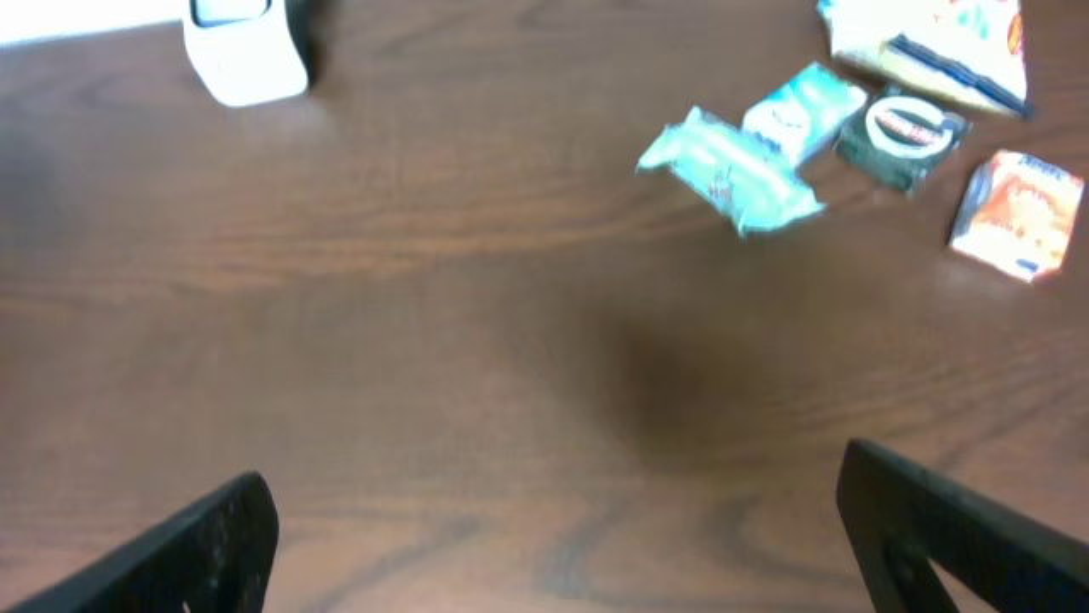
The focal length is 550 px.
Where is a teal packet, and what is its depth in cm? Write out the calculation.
Location: (712, 155)
Opposite edges: (663, 134), (799, 218)
Span in the image = √((799 − 663)² + (218 − 134)²) = 160 px
Actual span ≈ 10.8 cm
Distance from the camera = focal length × actual span / span in the image = 550 × 10.8 / 160 = 37.1 cm
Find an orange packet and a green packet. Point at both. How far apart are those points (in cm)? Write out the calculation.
Orange packet: at (1018, 206), depth ≈ 33.9 cm
Green packet: at (897, 138), depth ≈ 37.6 cm
Offset in the image plane ≈ 7.4 cm
Depth offset = 37.6 − 33.9 = 3.7 cm
Total distance = √(offset in the image plane² + depth offset²) = √(7.4² + 3.7²) = 8.3 cm
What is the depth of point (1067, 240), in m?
0.327
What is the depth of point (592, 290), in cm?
37.7
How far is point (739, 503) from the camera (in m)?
0.307
